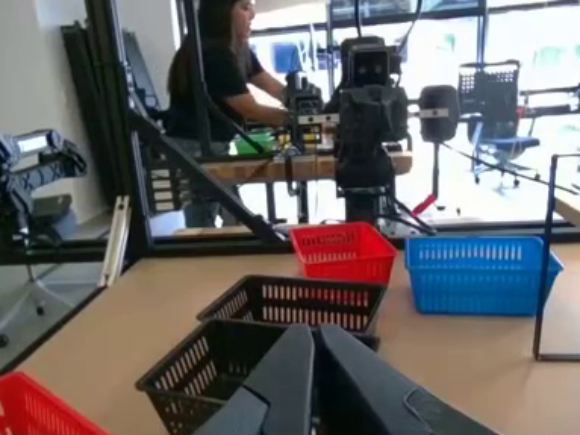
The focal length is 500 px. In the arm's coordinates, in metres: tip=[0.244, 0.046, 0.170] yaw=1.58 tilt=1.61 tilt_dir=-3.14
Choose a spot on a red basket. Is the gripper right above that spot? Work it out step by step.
Red basket: at (8, 416)
Spot straight below the gripper: below the picture
Error right in the picture ~ -0.230 m
Error up in the picture ~ 0.225 m
Picture right, in the arm's axes = (cos(yaw), sin(yaw)) = (cos(1.58), sin(1.58)) = (-0.009, 1.000)
Picture up, in the arm's axes = (-sin(yaw), cos(yaw)) = (-1.000, -0.009)
Move = error right * picture right + error up * picture up = -0.230 * (-0.009, 1.000) + 0.225 * (-1.000, -0.009) = (-0.223, -0.232) m
Target = tip + move = (0.244, 0.046) + (-0.223, -0.232) = (0.021, -0.186) m
Length of the move = sqrt((-0.223)**2 + (-0.232)**2) = 0.322 m
Lined up (within 0.02 m)? 0.322 >= 0.02, so no
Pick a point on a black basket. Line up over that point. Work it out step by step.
Black basket: at (286, 300)
Spot straight below the gripper: below the picture
Error right in the picture ~ -0.011 m
Error up in the picture ~ 0.414 m
Picture right, in the arm's axes = (cos(yaw), sin(yaw)) = (cos(1.58), sin(1.58)) = (-0.009, 1.000)
Picture up, in the arm's axes = (-sin(yaw), cos(yaw)) = (-1.000, -0.009)
Move = error right * picture right + error up * picture up = -0.011 * (-0.009, 1.000) + 0.414 * (-1.000, -0.009) = (-0.414, -0.015) m
Target = tip + move = (0.244, 0.046) + (-0.414, -0.015) = (-0.170, 0.031) m
Length of the move = sqrt((-0.414)**2 + (-0.015)**2) = 0.414 m
Lined up to begin with (within 0.02 m)? 0.414 >= 0.02, so no
